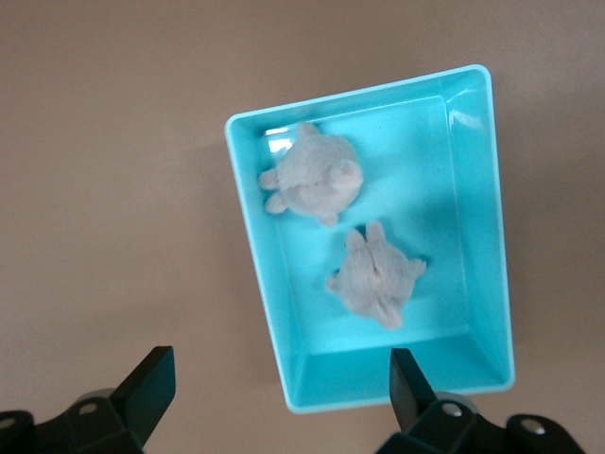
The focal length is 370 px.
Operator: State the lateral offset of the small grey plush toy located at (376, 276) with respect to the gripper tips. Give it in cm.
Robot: 8.8 centimeters to the right or so.
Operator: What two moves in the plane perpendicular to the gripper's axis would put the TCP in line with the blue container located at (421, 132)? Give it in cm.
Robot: You'd move 14.5 centimeters to the right and 15.3 centimeters up.
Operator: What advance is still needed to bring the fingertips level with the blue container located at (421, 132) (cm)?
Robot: 27.7 centimeters along the approach axis.
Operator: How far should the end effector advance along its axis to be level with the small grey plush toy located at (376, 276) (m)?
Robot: 0.239 meters along the approach axis.
